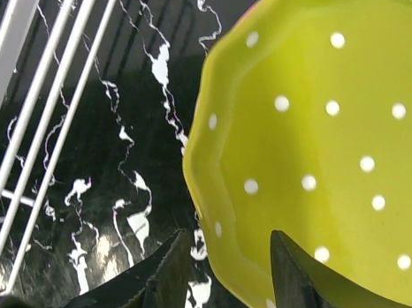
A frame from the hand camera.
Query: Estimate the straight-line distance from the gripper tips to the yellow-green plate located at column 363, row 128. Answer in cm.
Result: 8.8 cm
